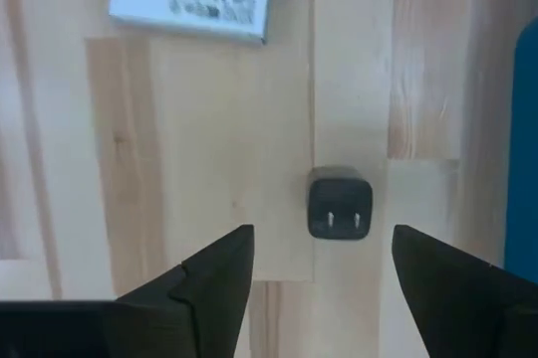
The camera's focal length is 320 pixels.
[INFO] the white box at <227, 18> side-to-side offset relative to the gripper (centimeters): left 5
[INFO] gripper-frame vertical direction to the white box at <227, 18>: up
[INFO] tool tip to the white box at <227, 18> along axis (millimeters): 91
